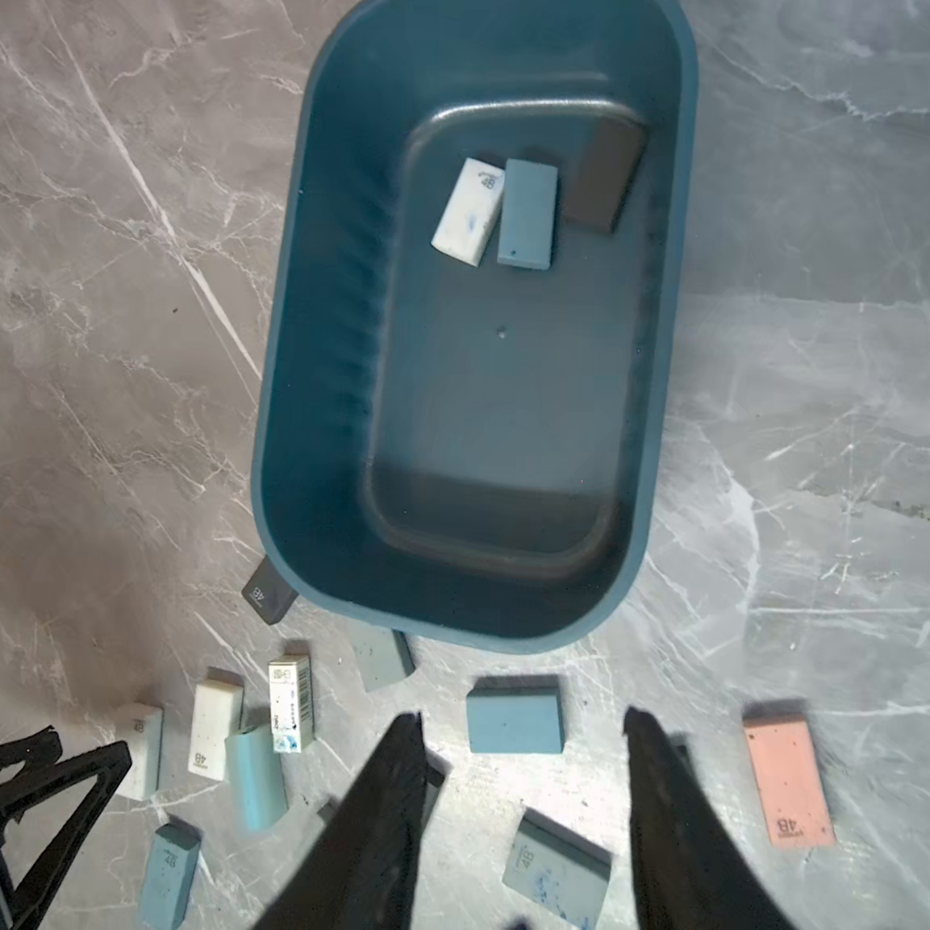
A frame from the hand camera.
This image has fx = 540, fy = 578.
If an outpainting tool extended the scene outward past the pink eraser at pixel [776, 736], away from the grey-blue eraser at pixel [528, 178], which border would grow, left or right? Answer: right
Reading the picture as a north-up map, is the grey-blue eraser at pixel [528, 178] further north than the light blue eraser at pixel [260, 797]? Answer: yes
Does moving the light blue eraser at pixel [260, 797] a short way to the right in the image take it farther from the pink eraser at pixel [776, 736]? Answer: no
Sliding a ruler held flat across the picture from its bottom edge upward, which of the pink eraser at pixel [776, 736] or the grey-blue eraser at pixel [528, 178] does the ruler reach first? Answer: the pink eraser
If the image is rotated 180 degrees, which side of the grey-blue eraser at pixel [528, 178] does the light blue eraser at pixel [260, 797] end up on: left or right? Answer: right
